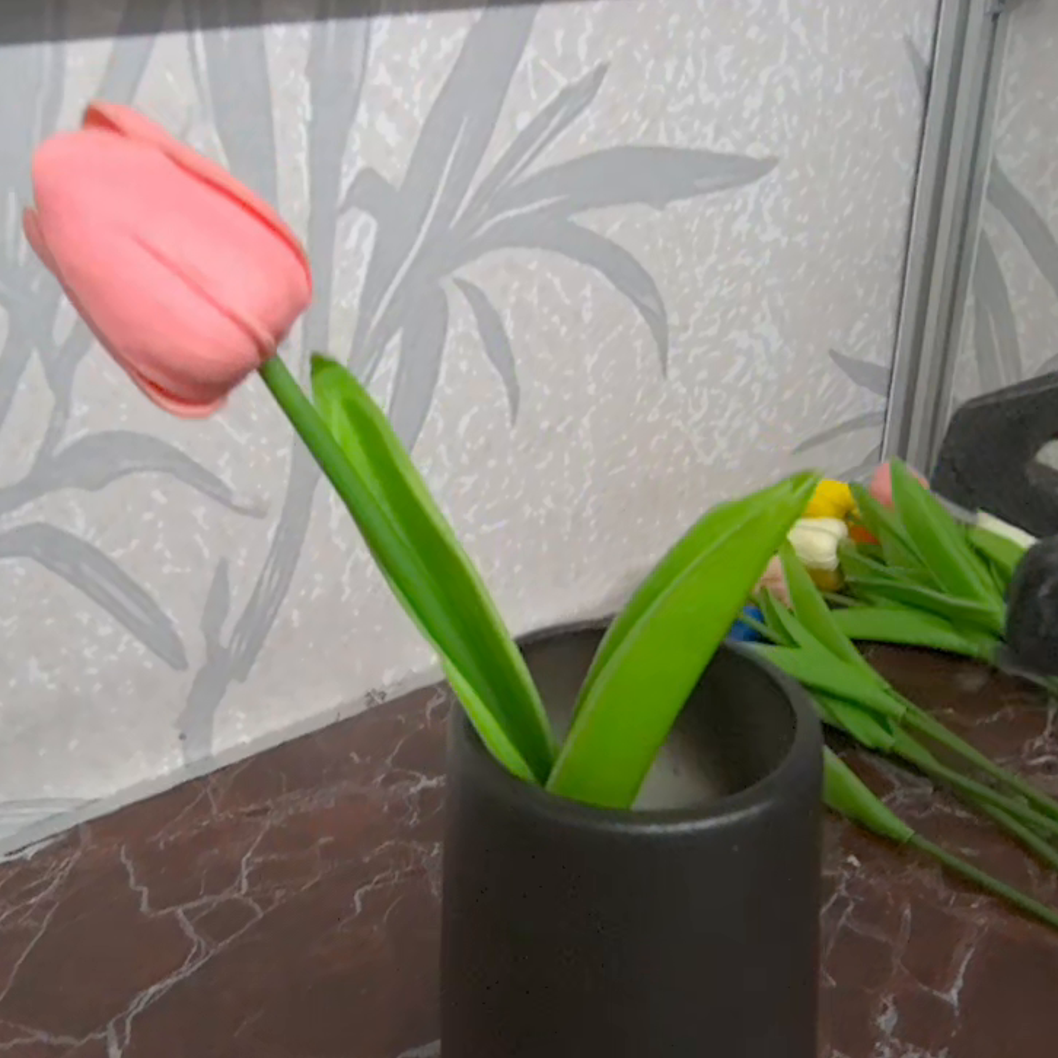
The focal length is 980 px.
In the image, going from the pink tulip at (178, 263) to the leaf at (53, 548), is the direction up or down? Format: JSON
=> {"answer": "down"}
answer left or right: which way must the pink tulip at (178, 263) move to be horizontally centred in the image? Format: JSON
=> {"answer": "right"}
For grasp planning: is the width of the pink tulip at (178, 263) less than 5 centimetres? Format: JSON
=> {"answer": true}
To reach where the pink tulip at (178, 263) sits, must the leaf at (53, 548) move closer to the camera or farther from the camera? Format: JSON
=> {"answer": "closer"}
